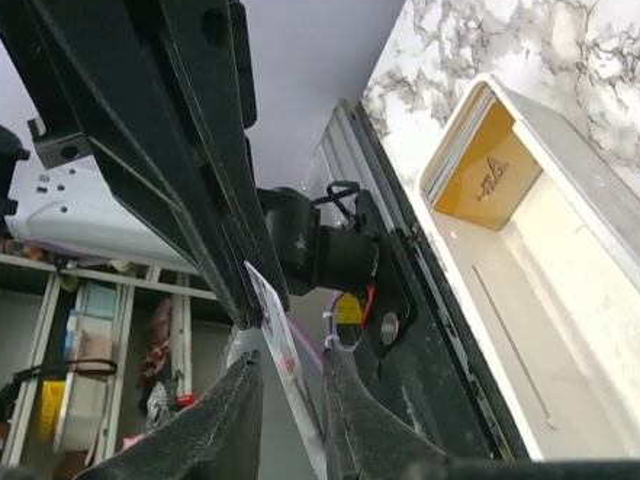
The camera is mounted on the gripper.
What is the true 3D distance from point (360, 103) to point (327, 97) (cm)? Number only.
7.5
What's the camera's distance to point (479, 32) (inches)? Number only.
19.9
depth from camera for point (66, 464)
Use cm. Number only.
227.1
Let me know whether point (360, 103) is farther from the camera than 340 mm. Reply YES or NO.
YES
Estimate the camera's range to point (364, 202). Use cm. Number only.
62.7
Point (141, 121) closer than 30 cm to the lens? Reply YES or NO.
YES
